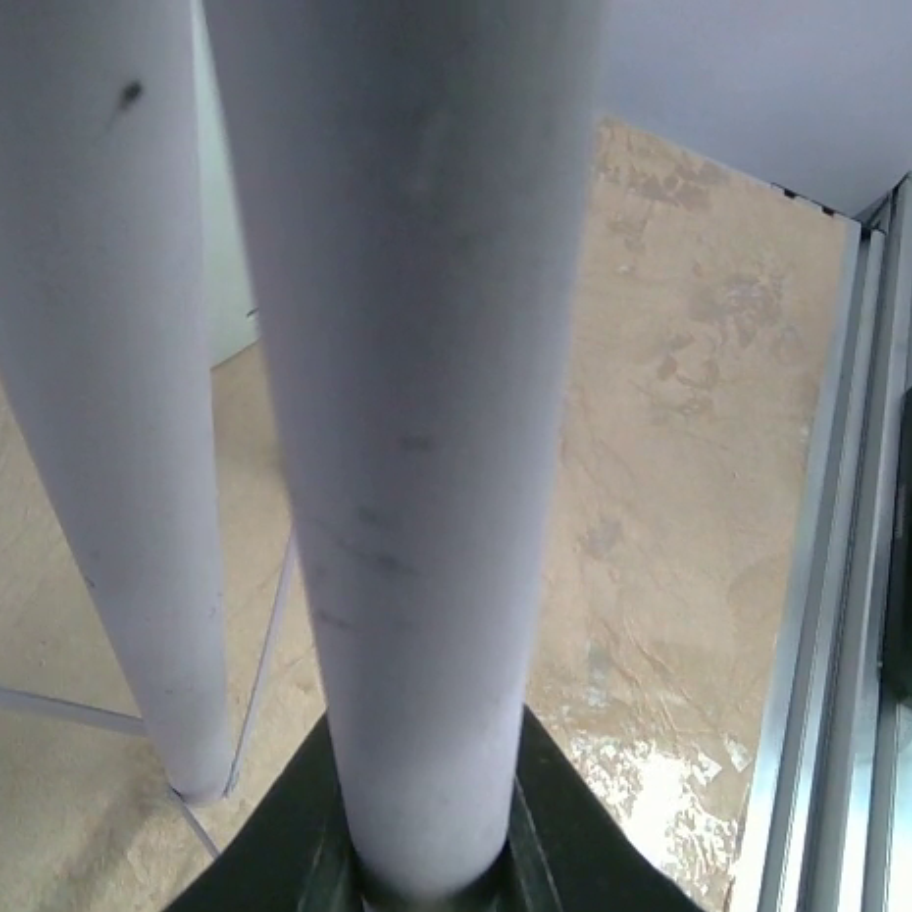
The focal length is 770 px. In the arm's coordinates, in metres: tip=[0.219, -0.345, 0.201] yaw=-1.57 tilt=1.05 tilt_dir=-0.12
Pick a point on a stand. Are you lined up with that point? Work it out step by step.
Stand: pixel (416, 432)
Where the gripper would land if it went straight down: (322, 895)
Offset right in the picture ≈ -0.013 m (measured parallel to the ground, though from here the point appears right of the landing spot)
Offset up in the picture ≈ -0.002 m
Picture right, in the arm's axes = (cos(yaw), sin(yaw)) = (cos(-1.57), sin(-1.57)) = (0.001, -1.000)
Picture up, in the arm's axes = (-sin(yaw), cos(yaw)) = (1.000, 0.001)
Move = offset right * picture right + offset up * picture up = -0.013 * (0.001, -1.000) + (-0.002) * (1.000, 0.001) = (-0.002, 0.013) m
New position = tip + move = (0.219, -0.345) + (-0.002, 0.013) = (0.217, -0.332) m
Distance to move = sqrt((-0.002)^2 + 0.013^2) = 0.013 m
Lined up (within 0.02 m)? 0.013 < 0.02, so yes
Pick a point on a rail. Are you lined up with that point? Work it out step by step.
Rail: pixel (828, 589)
Where the gripper would land if it went straight down: (322, 895)
Offset right in the picture ≈ 0.227 m
Offset up in the picture ≈ 0.127 m
Picture right, in the arm's axes = (cos(yaw), sin(yaw)) = (cos(-1.57), sin(-1.57)) = (0.001, -1.000)
Picture up, in the arm's axes = (-sin(yaw), cos(yaw)) = (1.000, 0.001)
Move = offset right * picture right + offset up * picture up = 0.227 * (0.001, -1.000) + 0.127 * (1.000, 0.001) = (0.127, -0.227) m
New position = tip + move = (0.219, -0.345) + (0.127, -0.227) = (0.346, -0.572) m
Distance to move = sqrt(0.127^2 + (-0.227)^2) = 0.260 m
Lined up (within 0.02 m)? 0.260 >= 0.02, so no
